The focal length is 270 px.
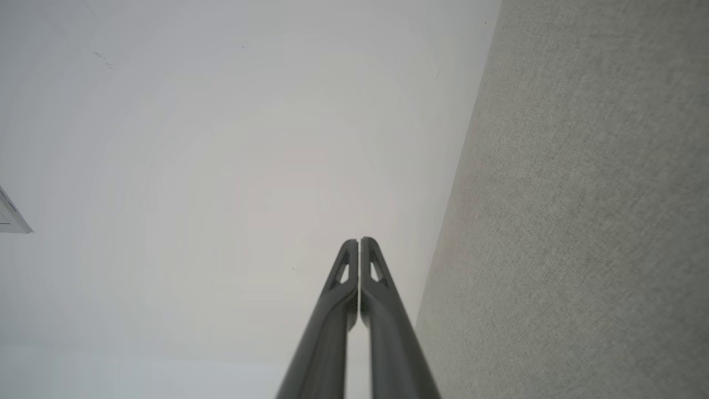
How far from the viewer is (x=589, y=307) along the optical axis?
15.5cm

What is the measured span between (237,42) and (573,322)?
0.572 metres

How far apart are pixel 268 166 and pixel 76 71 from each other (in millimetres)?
363

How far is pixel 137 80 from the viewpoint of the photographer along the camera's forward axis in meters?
0.468

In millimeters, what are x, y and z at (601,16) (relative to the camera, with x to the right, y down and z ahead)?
(148, -110, 155)

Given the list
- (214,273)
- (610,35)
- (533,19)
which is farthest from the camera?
(214,273)

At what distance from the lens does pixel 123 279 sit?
657 mm

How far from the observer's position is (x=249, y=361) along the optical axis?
80.5 centimetres

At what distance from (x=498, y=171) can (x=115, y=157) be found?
0.669 m

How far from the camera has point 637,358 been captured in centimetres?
12.6

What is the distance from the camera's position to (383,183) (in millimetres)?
587

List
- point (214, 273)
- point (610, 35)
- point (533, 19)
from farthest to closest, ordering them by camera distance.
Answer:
point (214, 273) > point (533, 19) > point (610, 35)

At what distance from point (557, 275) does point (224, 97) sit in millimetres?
547

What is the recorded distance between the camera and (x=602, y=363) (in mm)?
145

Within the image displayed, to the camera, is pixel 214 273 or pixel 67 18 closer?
pixel 67 18

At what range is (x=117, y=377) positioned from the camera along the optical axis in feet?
2.514

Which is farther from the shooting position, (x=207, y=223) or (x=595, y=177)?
(x=207, y=223)

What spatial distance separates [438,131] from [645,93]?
430 millimetres

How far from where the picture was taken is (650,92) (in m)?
0.125

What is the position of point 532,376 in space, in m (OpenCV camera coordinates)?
(0.134, 0.133, 0.200)

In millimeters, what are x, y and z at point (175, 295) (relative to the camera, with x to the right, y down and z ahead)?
(-457, 246, 687)

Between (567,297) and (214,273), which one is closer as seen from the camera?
(567,297)

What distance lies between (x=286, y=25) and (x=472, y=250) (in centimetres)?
46.2
